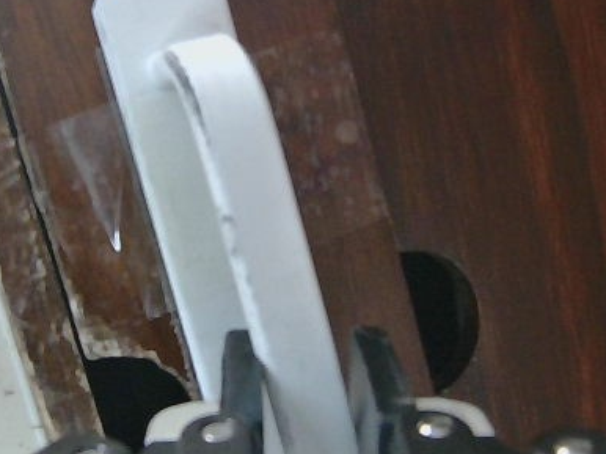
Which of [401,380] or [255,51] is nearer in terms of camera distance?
[401,380]

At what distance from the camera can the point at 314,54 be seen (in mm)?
179

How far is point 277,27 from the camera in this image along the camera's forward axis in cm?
17.5

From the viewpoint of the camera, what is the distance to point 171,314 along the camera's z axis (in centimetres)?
17.1

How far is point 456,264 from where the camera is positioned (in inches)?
7.79

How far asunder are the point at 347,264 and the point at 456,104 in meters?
0.051

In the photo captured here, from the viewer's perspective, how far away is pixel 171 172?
0.518 feet

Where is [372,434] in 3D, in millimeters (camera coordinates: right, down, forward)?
(12, 35, 129)

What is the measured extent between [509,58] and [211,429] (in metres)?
0.134

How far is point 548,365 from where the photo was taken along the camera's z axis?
0.210 metres

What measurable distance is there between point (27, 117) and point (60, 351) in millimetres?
53

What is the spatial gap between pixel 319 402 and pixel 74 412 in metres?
0.060

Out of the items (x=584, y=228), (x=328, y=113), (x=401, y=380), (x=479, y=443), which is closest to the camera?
(x=479, y=443)

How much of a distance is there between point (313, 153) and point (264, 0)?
0.127ft

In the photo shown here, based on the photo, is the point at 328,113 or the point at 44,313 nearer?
the point at 44,313

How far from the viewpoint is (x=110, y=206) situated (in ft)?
0.539

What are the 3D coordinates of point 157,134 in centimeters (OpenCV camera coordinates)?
(-3.2, -2.0, 15.7)

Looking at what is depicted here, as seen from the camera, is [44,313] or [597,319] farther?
[597,319]

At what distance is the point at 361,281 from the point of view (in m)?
0.189

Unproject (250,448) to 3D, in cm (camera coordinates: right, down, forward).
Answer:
(-0.8, 3.2, 10.7)

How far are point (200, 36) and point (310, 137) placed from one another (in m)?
0.038

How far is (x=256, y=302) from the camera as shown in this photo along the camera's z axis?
0.450 feet

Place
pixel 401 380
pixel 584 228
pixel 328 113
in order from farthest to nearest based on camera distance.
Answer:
1. pixel 584 228
2. pixel 328 113
3. pixel 401 380
